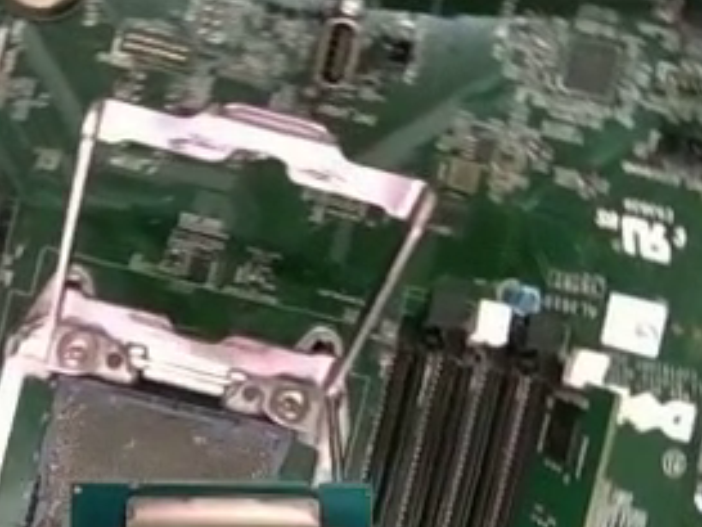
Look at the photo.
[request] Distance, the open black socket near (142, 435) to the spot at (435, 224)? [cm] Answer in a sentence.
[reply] As the crow flies, the open black socket near (142, 435) to the spot at (435, 224) is 8 centimeters.
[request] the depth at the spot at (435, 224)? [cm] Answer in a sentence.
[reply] The camera sees the spot at (435, 224) at a depth of 23 centimeters.
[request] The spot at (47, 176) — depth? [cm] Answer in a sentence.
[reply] The spot at (47, 176) appears at a camera distance of 21 centimeters.
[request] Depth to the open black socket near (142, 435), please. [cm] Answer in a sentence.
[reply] The z-distance from the camera to the open black socket near (142, 435) is 22 centimeters.
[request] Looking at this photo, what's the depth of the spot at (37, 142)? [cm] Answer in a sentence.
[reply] The camera depth at the spot at (37, 142) is 21 centimeters.
